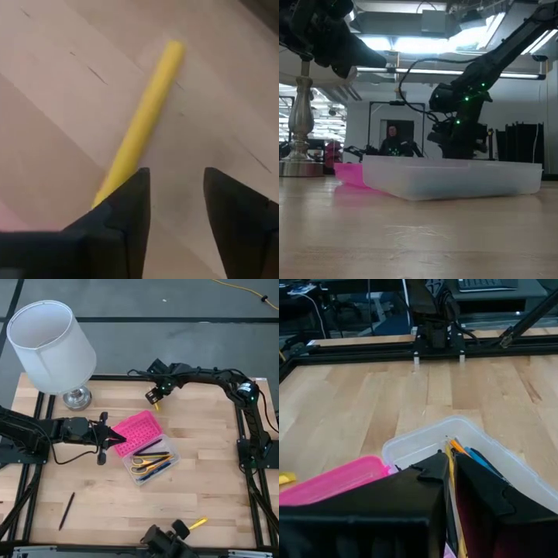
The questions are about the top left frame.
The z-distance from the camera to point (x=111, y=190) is 0.120 m.
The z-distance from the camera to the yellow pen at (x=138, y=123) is 0.116 m.
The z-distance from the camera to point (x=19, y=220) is 0.126 m.
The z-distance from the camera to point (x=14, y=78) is 0.122 m.
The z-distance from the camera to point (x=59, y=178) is 0.123 m.
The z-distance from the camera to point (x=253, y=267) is 0.065 m.
